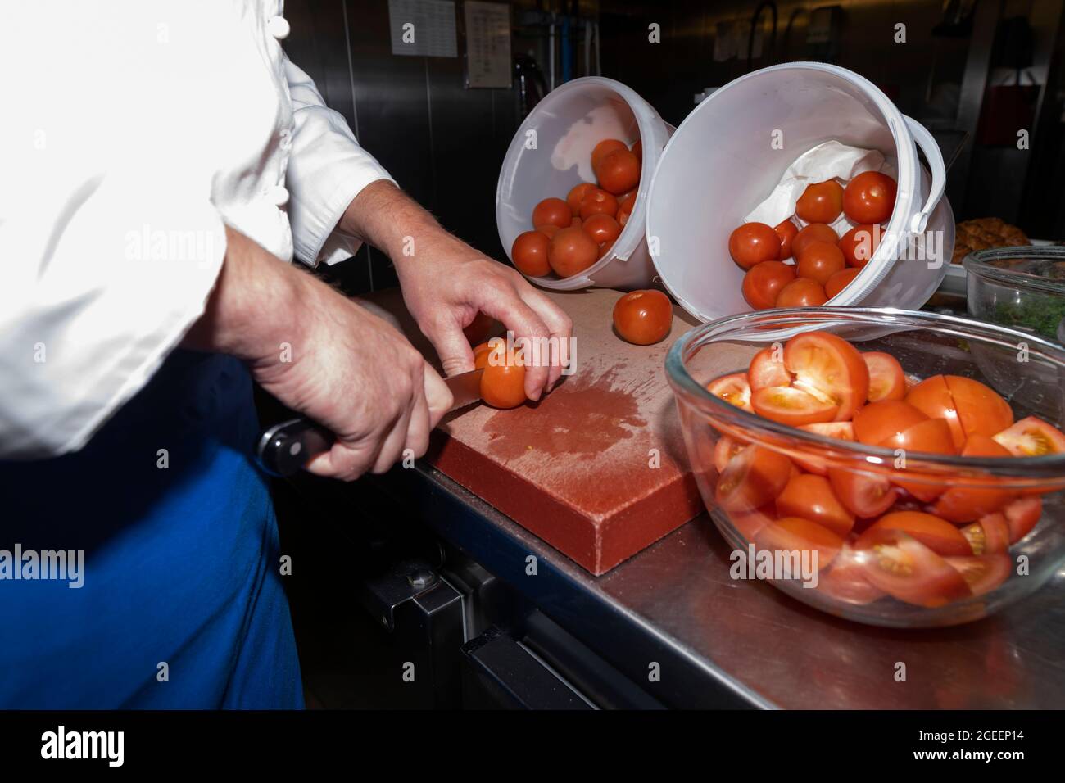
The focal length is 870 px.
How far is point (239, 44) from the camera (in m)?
0.615
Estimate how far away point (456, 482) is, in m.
0.674
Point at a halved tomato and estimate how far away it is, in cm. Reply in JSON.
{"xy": [911, 570], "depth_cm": 45.6}
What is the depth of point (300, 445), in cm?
51.1
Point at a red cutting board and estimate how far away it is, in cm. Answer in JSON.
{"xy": [581, 445], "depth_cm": 64.4}
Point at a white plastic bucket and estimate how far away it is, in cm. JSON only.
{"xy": [755, 165], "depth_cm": 94.8}
